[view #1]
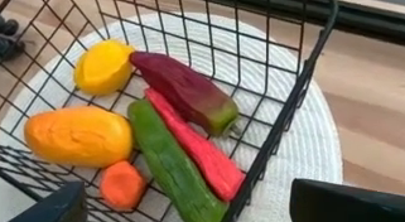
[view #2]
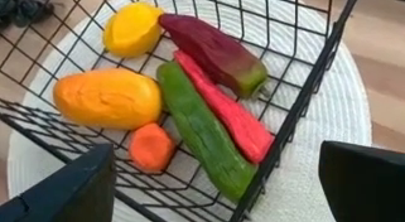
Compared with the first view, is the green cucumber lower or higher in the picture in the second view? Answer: higher
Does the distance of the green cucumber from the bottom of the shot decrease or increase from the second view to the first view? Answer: decrease
